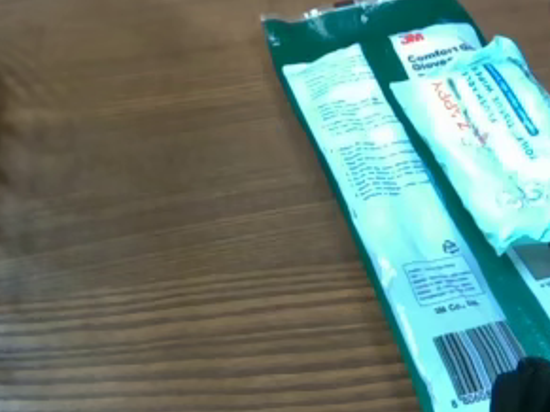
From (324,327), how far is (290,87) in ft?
0.503

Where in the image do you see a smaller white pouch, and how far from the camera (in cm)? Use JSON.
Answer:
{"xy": [518, 140], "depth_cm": 32.0}

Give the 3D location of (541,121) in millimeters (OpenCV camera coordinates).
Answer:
(134, -43, 321)

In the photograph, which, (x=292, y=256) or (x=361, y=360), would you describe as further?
(x=292, y=256)

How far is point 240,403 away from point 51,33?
0.966 feet

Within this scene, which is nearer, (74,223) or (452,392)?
(452,392)

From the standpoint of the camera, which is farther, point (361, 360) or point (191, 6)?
point (191, 6)

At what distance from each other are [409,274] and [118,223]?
0.157 meters

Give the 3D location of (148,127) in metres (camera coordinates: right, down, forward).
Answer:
(-0.080, -0.049, 0.376)

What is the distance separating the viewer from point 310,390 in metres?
0.292

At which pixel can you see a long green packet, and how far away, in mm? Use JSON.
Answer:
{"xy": [369, 171], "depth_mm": 342}

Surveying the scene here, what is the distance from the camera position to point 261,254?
0.329 metres

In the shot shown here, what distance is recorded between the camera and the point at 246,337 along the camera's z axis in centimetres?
30.4

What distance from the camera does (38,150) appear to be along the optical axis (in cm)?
36.7

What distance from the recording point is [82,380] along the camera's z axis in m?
0.291

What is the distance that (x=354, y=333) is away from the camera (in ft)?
1.006

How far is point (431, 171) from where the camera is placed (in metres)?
0.340

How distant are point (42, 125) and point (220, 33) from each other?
138 mm

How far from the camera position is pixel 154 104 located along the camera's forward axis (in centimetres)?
38.6
